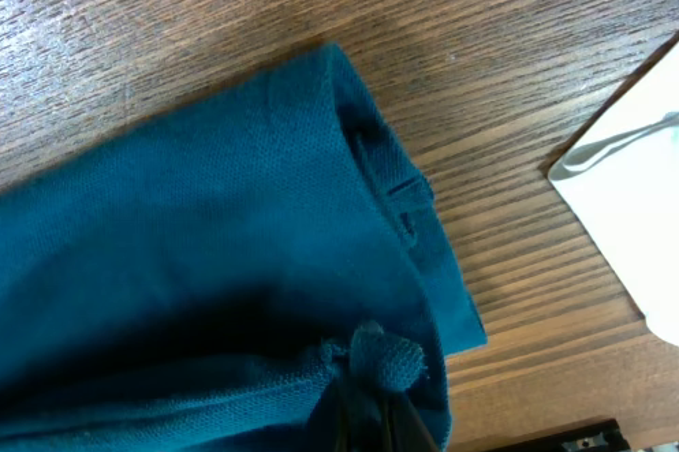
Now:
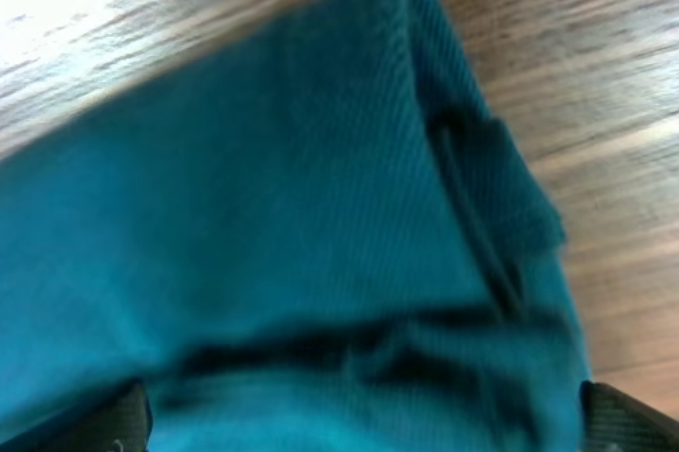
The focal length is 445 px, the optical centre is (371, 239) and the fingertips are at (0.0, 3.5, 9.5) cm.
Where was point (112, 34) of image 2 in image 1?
[154, 79]
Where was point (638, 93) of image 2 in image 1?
[470, 113]
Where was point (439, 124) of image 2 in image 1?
[355, 130]
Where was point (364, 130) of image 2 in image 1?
[311, 126]
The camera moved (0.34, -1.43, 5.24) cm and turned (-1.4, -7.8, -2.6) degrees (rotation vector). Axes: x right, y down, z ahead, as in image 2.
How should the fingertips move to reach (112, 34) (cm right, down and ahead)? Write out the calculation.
Same point in image 1: (154, 79)
Lens distortion: small
Without the rotation = (154, 79) rotated by (1.4, 7.8, 2.6) degrees = (230, 68)
Parallax in x = 230 - 112 = 118 px
Pixels from centre = 230 - 371 = -141 px
Depth = (focal length * move right - pixels from centre * move ahead) / parallax = (445 * 0.34 - (-141) * 5.24) / 118 = (151.3 - (-738.84)) / 118 = 890.14 / 118 = 7.5 cm
Right of the camera = (x - centre x) * depth / focal length = (112 - 371) * 7.5 / 445 = -4.4 cm
Down from the camera = (y - centre y) * depth / focal length = (34 - 239) * 7.5 / 445 = -3.5 cm
Offset = (right, down, depth) - fingertips = (-4.4, -3.5, 7.5) - (0.0, 3.5, 9.5) = (-4.4, -7.0, -2.0) cm
Between the fingers? no
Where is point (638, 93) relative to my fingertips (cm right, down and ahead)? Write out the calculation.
Same point in image 1: (470, 113)
Lens distortion: small
Without the rotation = (470, 113) rotated by (1.4, 7.8, 2.6) degrees = (543, 102)
Parallax in x = 543 - 638 = -95 px
Pixels from centre = 543 - 371 = 172 px
Depth = (focal length * move right - pixels from centre * move ahead) / parallax = (445 * 0.34 - 172 * 5.24) / (-95) = (151.3 - 901.28) / (-95) = -749.98 / (-95) = 7.9 cm
Right of the camera = (x - centre x) * depth / focal length = (638 - 371) * 7.9 / 445 = 4.7 cm
Down from the camera = (y - centre y) * depth / focal length = (93 - 239) * 7.9 / 445 = -2.6 cm
Offset = (right, down, depth) - fingertips = (4.7, -2.6, 7.9) - (0.0, 3.5, 9.5) = (4.7, -6.1, -1.6) cm
Between the fingers? no
